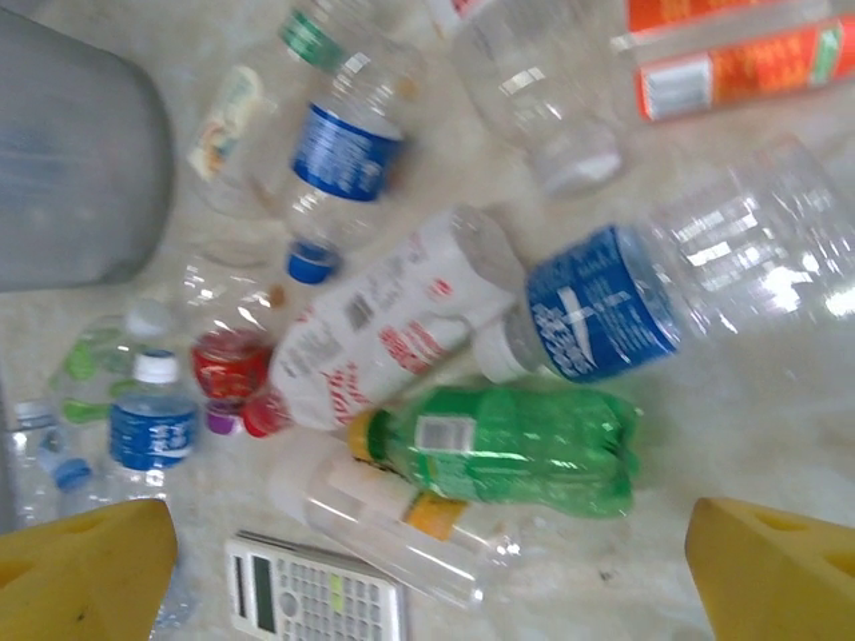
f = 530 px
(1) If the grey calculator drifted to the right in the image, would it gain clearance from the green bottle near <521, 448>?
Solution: no
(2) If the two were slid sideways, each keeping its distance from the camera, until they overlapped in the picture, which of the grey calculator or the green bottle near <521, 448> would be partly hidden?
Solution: the grey calculator
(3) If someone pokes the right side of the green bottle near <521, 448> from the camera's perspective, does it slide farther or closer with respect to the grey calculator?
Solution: closer
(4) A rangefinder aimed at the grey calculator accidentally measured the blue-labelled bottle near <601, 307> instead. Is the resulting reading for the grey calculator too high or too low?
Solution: too low
